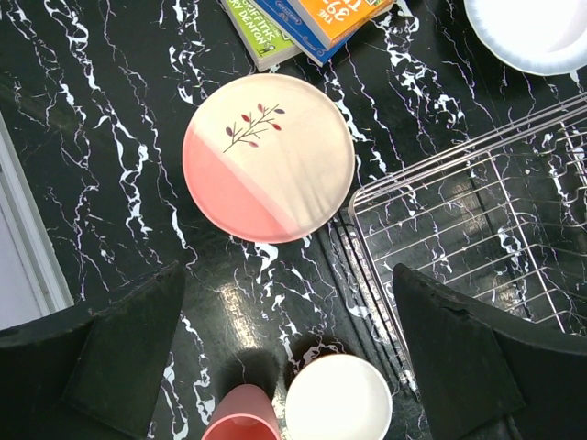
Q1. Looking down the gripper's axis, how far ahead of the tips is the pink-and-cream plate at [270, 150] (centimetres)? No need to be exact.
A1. 27

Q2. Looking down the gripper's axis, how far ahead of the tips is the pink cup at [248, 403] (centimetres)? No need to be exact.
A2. 1

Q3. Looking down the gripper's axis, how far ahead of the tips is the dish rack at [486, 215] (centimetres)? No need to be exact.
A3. 23

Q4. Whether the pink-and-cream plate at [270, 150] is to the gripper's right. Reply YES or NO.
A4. NO

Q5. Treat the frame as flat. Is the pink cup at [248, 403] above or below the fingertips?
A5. below

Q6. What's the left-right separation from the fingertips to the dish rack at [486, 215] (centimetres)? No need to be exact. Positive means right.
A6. +25

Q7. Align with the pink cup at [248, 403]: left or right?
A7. left

